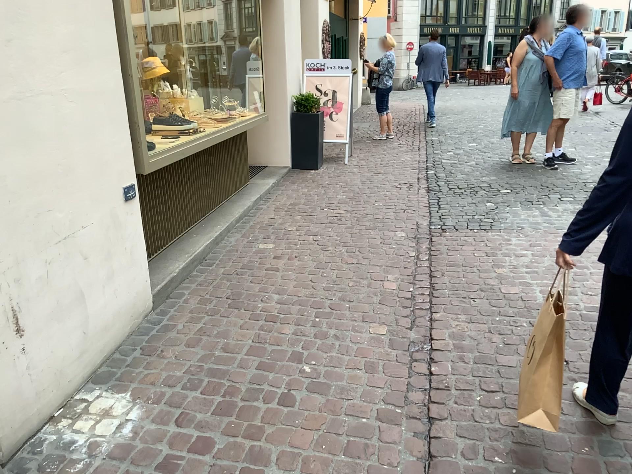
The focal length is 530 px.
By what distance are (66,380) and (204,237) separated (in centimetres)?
186

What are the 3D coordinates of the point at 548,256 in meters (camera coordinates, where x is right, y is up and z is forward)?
(1.67, -0.14, 3.69)

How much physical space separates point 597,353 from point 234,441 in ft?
4.71

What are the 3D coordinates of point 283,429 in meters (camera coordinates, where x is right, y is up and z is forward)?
(-0.11, -0.77, 2.11)

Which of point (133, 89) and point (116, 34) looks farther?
point (133, 89)

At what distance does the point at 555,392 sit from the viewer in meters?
1.72

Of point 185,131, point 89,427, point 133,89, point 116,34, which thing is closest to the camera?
point 89,427

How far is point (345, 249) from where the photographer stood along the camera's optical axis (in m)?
3.96

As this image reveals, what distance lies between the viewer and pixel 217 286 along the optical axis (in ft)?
11.0

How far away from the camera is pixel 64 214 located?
7.25 ft

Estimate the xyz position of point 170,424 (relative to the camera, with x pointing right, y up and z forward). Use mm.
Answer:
(-572, -764, 2141)

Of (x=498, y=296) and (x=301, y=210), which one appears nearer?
(x=498, y=296)

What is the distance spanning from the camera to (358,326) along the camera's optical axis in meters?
2.89

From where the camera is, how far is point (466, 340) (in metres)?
2.71

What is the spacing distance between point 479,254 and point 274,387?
2.07 m

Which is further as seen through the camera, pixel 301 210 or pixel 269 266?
pixel 301 210

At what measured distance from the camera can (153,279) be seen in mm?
3268

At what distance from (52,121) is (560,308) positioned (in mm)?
2032

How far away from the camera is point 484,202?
497cm

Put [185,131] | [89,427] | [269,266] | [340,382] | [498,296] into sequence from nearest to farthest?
[89,427] → [340,382] → [498,296] → [269,266] → [185,131]

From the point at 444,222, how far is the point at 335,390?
2520mm

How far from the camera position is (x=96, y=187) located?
8.03 feet

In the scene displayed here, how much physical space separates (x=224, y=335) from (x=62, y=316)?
2.79 feet
